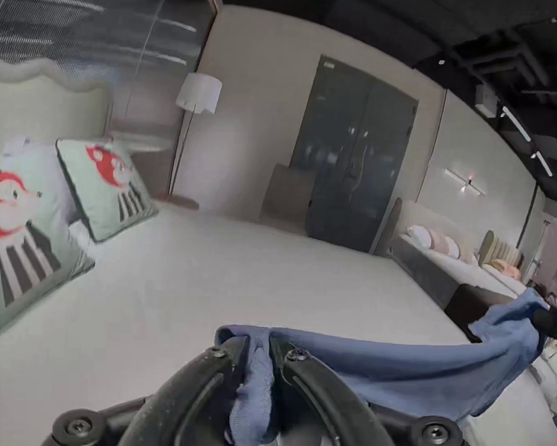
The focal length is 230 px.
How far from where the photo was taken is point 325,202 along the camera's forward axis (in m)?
2.909

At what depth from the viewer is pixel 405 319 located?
0.742 metres

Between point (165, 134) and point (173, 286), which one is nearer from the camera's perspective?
point (173, 286)

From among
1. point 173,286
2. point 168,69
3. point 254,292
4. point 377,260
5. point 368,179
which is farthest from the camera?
point 368,179

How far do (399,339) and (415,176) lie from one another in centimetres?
293.9

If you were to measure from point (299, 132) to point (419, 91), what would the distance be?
6.265 feet

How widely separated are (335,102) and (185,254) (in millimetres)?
2611

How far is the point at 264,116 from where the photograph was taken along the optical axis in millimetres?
2533

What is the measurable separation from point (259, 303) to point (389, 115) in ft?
9.898

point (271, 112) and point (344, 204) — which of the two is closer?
point (271, 112)

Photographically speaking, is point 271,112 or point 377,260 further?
point 271,112

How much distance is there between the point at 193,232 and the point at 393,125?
114.26 inches

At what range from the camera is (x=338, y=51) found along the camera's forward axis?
2.343 metres

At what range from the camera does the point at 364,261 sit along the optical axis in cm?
123.6

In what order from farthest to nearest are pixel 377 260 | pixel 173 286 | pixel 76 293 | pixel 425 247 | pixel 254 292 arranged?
pixel 425 247 → pixel 377 260 → pixel 254 292 → pixel 173 286 → pixel 76 293

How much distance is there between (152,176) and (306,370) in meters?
2.424

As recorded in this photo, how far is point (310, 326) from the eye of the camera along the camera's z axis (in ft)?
1.891

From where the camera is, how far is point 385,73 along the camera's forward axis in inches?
96.43

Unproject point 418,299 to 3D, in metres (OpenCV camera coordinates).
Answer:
(0.686, 0.354, 0.945)

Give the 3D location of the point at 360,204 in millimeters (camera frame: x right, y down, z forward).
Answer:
(1090, -257, 2958)

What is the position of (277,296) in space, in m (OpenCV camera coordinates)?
(-0.002, 0.221, 0.669)

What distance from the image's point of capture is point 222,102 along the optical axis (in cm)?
242.6

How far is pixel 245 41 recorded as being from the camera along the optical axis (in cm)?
223.7
